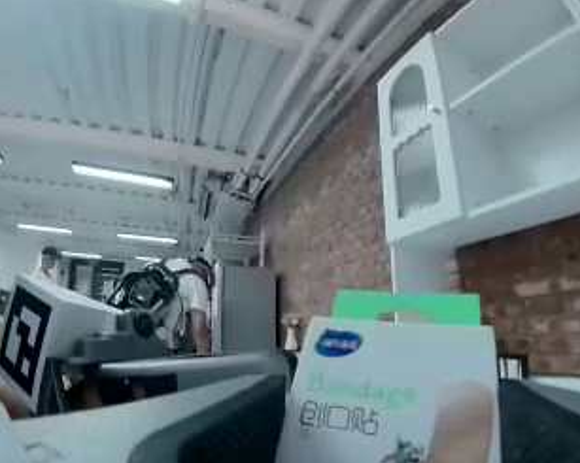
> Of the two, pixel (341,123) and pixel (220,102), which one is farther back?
pixel (220,102)
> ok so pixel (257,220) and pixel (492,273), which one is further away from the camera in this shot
pixel (257,220)
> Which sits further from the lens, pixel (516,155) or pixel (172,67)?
pixel (172,67)
